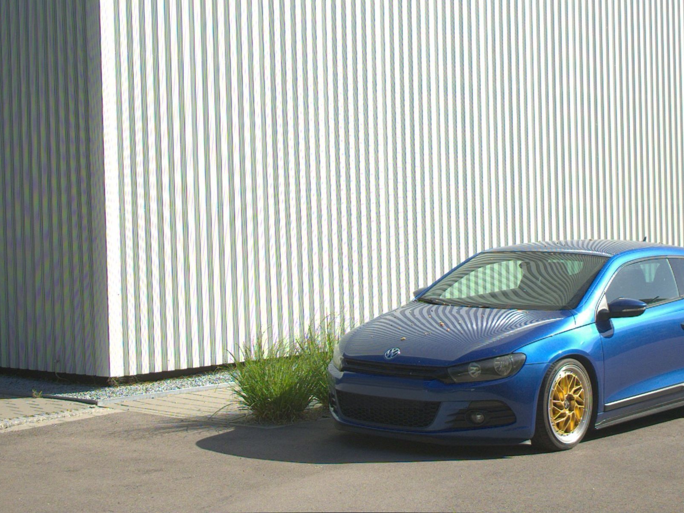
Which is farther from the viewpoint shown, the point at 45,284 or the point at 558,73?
the point at 558,73

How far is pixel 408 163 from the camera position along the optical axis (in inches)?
623

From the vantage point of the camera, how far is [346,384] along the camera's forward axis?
392 inches

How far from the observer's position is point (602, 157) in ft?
60.5

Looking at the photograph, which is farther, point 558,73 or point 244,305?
point 558,73

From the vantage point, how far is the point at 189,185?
13621mm

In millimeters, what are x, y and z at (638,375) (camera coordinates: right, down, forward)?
(2075, 831, 10245)

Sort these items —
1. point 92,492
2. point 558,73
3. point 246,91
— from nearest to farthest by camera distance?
point 92,492
point 246,91
point 558,73

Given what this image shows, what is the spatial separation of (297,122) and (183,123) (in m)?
1.48

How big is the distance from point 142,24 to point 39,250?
2.36 m

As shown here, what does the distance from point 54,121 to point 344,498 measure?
21.2ft

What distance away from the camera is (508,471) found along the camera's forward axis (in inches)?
360

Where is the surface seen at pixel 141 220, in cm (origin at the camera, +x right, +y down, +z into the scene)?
(-181, -32, 1322)

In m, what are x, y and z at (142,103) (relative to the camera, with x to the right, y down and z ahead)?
(-1.80, -1.38, 13.22)

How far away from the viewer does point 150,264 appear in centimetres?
1326

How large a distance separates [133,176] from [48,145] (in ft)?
3.49

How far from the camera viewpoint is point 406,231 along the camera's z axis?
15.9 metres

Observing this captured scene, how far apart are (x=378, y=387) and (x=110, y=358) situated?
13.3ft

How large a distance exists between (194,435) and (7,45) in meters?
5.13

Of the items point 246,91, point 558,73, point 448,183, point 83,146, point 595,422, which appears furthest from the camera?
point 558,73

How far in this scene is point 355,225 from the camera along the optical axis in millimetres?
15217

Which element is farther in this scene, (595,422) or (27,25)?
(27,25)

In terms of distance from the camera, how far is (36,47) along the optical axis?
1373cm
